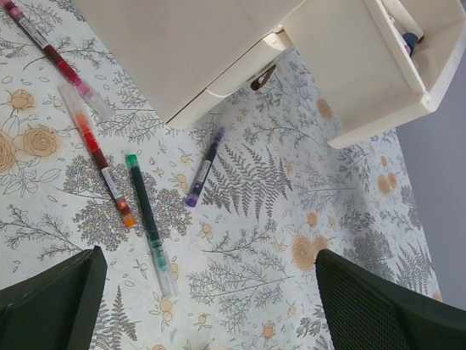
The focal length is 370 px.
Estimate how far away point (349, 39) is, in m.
0.26
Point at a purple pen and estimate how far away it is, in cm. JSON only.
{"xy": [200, 178], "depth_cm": 39.5}
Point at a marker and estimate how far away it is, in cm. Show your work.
Position in the image: (73, 103)
Opposite edges: (63, 83), (134, 224)
Apparent span = √((134 - 63)² + (224 - 83)²) = 158 px
Physical span ≈ 14.7 cm
Depth = focal length × physical span / apparent span = 370 × 14.7 / 158 = 34.4 cm
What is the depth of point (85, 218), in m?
0.32
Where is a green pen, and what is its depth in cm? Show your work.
Position in the image: (163, 270)
Opposite edges: (129, 154), (170, 295)
Apparent span = √((170 - 129)² + (295 - 154)²) = 147 px
Physical span ≈ 14.1 cm
Depth = focal length × physical span / apparent span = 370 × 14.1 / 147 = 35.5 cm
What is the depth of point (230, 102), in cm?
46.8
